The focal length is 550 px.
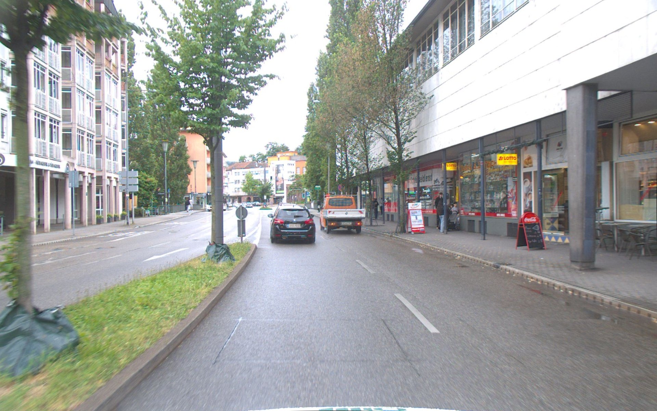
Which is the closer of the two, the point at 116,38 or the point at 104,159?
the point at 116,38

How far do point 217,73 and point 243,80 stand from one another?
23.7 inches

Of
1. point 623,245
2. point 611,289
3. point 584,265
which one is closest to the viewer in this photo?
point 611,289

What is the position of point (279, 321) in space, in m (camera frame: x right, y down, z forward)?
(-0.73, 1.52, 7.36)

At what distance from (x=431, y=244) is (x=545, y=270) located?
813cm

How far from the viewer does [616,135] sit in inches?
668

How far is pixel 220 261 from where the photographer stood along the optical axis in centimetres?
1294

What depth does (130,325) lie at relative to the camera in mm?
6336

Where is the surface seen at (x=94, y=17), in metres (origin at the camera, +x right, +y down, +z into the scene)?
(-2.17, -1.59, 5.01)

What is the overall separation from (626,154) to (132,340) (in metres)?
15.7

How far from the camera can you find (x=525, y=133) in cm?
2062

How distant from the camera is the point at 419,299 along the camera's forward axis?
30.2 ft

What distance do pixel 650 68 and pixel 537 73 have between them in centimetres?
618

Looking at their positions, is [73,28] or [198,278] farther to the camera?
[198,278]

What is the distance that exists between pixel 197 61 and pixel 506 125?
36.3 ft

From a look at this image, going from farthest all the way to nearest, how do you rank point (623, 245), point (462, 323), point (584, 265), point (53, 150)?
point (53, 150)
point (623, 245)
point (584, 265)
point (462, 323)

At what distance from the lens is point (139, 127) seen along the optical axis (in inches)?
2902

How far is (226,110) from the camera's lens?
1232 cm

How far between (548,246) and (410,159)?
1209 centimetres

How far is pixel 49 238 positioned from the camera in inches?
1128

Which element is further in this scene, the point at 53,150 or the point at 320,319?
the point at 53,150

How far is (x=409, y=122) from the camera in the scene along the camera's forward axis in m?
31.3

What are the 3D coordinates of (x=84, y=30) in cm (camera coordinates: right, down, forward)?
(-238, -156, 526)
